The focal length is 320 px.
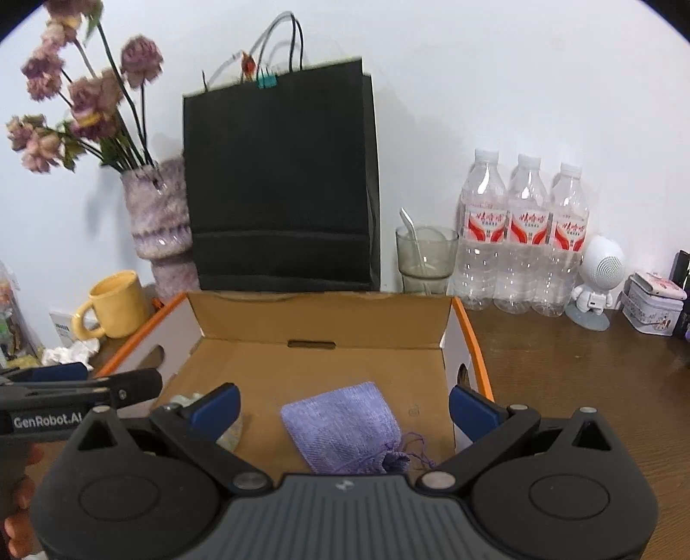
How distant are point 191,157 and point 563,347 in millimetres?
553

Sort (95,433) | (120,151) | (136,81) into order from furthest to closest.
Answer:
(120,151) > (136,81) > (95,433)

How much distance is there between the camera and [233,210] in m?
0.380

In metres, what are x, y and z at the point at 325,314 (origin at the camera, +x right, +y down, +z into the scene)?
(-0.024, 0.005, 0.363)

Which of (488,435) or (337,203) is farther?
(337,203)

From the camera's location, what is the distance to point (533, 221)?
35.4 centimetres

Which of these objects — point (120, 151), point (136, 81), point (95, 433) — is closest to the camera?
point (95, 433)

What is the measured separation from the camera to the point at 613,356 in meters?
0.322

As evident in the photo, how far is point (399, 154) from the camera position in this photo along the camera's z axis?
405 mm

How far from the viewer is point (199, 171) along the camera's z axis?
36.1cm

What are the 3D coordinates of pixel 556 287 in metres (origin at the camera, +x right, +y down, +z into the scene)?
(0.310, -0.034, 0.399)

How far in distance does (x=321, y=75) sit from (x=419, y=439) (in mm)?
375

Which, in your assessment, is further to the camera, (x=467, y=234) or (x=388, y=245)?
(x=388, y=245)

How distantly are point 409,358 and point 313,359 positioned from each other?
10.9 centimetres

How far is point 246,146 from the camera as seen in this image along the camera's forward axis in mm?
339

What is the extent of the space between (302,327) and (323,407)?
4.65 inches

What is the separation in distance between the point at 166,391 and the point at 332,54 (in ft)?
1.600

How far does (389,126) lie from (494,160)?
150mm

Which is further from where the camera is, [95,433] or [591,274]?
[591,274]

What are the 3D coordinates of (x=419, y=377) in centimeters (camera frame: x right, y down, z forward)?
(7.6, 7.1, 32.7)

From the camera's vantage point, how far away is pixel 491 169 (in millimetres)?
352

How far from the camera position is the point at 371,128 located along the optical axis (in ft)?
1.059

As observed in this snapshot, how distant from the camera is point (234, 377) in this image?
0.337 meters
